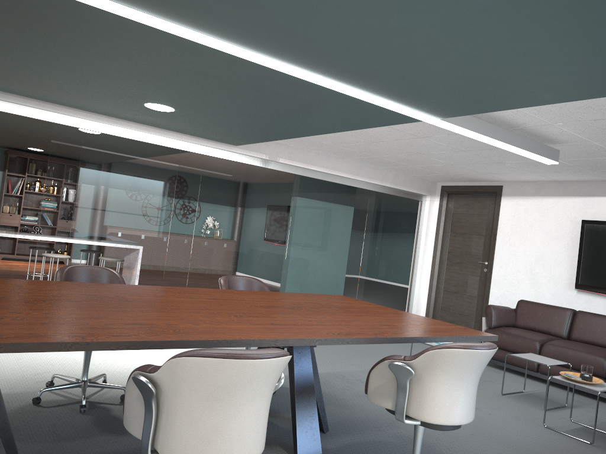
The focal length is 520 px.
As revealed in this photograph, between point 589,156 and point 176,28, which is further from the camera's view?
point 589,156

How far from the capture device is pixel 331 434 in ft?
9.99

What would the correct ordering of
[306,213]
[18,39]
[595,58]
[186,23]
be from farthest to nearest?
[306,213]
[18,39]
[186,23]
[595,58]

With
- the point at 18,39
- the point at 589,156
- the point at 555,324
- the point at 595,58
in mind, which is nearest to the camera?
the point at 595,58

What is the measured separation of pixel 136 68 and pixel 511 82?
2.21m

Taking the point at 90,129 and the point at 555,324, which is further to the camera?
the point at 555,324

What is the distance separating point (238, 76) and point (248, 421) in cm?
219

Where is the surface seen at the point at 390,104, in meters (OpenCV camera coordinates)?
(0.55, -0.78, 3.32)

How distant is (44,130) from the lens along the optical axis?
6.71 meters

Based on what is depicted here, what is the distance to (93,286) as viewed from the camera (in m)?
2.83

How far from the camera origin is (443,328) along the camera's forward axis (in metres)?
2.92

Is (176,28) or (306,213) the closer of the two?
(176,28)

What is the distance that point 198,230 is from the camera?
5838mm

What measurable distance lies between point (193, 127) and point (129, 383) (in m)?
3.73

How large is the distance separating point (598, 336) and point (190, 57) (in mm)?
4597

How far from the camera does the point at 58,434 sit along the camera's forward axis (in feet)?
8.44

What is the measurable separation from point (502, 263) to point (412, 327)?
4.61 meters

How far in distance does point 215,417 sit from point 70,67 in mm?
2807

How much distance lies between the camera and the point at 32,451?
2362 millimetres

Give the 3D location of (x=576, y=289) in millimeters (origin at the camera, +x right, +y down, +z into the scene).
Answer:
(3156, 727, 6051)

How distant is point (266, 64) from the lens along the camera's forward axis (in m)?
2.84

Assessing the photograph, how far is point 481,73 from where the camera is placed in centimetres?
260

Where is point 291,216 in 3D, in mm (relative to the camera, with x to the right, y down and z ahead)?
(-144, -137, 6563)
